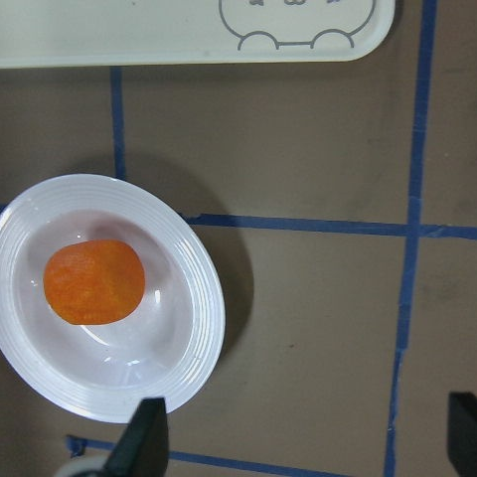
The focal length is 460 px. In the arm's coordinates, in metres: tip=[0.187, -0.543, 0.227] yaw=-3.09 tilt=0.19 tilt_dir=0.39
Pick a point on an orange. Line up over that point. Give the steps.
Orange: pixel (94, 277)
Spot straight below the gripper: (334, 266)
Gap right in the picture ≈ -0.176 m
Gap up in the picture ≈ 0.002 m
Picture right, in the arm's axes = (cos(yaw), sin(yaw)) = (cos(-3.09), sin(-3.09)) = (-0.999, -0.052)
Picture up, in the arm's axes = (-sin(yaw), cos(yaw)) = (0.052, -0.999)
Move = gap right * picture right + gap up * picture up = -0.176 * (-0.999, -0.052) + 0.002 * (0.052, -0.999) = (0.176, 0.007) m
Target = tip + move = (0.187, -0.543) + (0.176, 0.007) = (0.363, -0.536) m
Distance to move = sqrt(0.176^2 + 0.007^2) = 0.176 m
Lined up before moving (within 0.02 m)? 0.176 >= 0.02, so no
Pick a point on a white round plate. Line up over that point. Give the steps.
White round plate: pixel (96, 370)
Spot straight below the gripper: (334, 266)
Gap right in the picture ≈ -0.220 m
Gap up in the picture ≈ -0.102 m
Picture right, in the arm's axes = (cos(yaw), sin(yaw)) = (cos(-3.09), sin(-3.09)) = (-0.999, -0.052)
Picture up, in the arm's axes = (-sin(yaw), cos(yaw)) = (0.052, -0.999)
Move = gap right * picture right + gap up * picture up = -0.220 * (-0.999, -0.052) + (-0.102) * (0.052, -0.999) = (0.214, 0.113) m
Target = tip + move = (0.187, -0.543) + (0.214, 0.113) = (0.401, -0.430) m
Distance to move = sqrt(0.214^2 + 0.113^2) = 0.242 m
Lined up before moving (within 0.02 m)? 0.242 >= 0.02, so no
